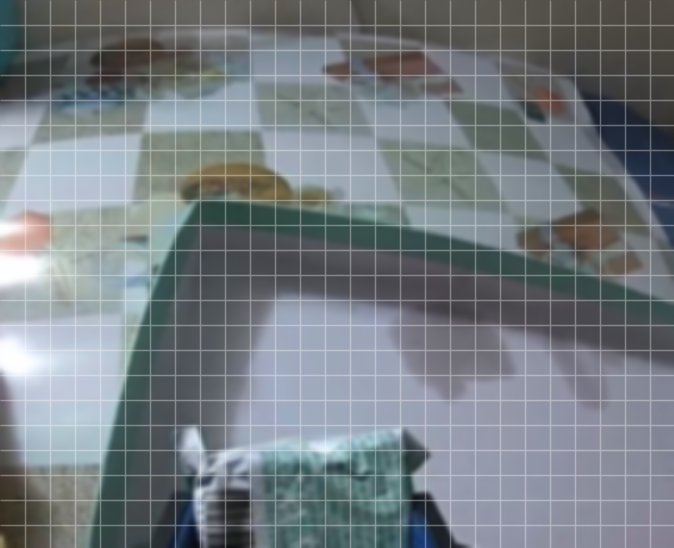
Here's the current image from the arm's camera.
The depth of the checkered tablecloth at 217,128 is 26.7 cm.
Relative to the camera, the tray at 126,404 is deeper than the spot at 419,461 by 2.5 cm.
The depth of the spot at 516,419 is 18.4 cm.
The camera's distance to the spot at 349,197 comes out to 24.7 cm.
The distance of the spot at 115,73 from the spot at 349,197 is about 19.0 cm.
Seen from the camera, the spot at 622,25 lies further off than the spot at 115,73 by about 10.2 cm.
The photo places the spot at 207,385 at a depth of 16.5 cm.
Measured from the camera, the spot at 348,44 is 35.3 cm away.
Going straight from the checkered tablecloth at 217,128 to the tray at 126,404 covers 17.6 cm.
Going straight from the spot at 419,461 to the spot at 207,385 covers 8.3 cm.
